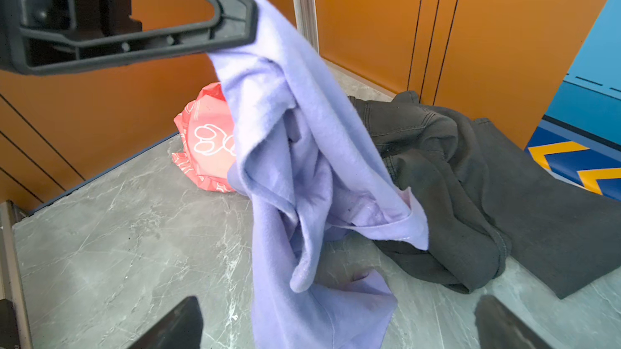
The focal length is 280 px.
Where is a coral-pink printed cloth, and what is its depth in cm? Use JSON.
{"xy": [203, 122], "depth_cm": 40.9}
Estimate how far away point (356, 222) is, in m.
0.20
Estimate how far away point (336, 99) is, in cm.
14.3
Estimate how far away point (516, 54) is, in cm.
48.2
